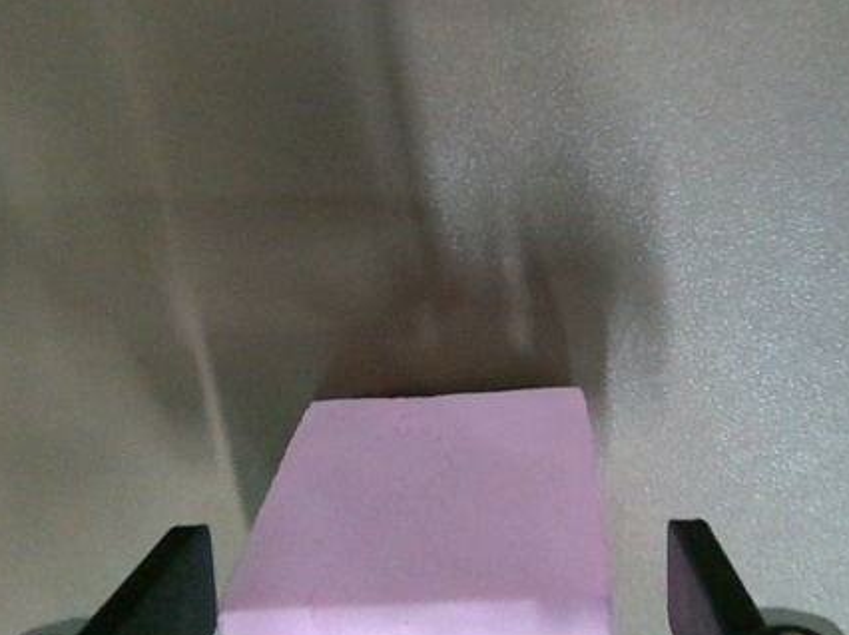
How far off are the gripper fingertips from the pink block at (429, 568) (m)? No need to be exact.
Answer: 0.04 m.
